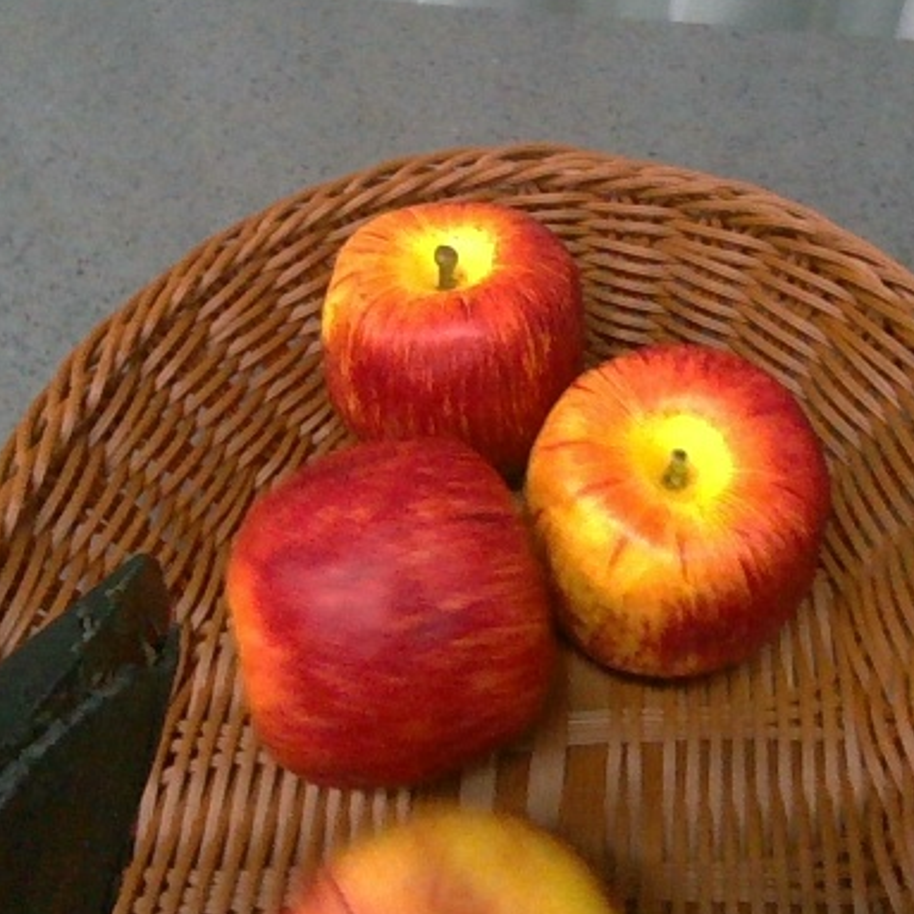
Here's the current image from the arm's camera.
Which edge of the photo, left or right, is the red apple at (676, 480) nearer to?
=> right
If the hand sits mid-frame, which side of it, left or right, has more room to spare because of the brown wicker basket at (831, 779)?
=> left
